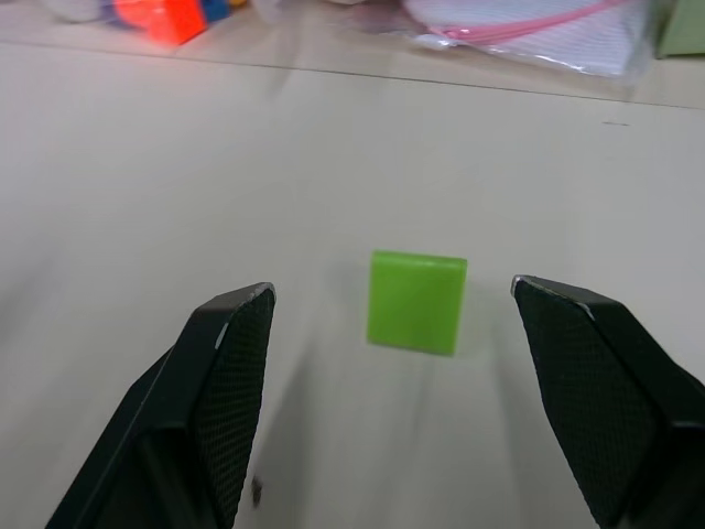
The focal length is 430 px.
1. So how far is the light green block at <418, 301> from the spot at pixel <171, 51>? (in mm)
roughly 322mm
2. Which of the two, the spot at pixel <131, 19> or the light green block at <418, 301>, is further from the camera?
the spot at pixel <131, 19>
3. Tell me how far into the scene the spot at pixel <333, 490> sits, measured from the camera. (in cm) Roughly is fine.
roughly 11cm
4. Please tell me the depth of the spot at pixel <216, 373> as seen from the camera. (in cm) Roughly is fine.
roughly 6cm
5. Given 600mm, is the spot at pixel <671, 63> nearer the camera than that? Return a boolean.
true
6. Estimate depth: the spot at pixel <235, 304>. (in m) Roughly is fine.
roughly 0.08m
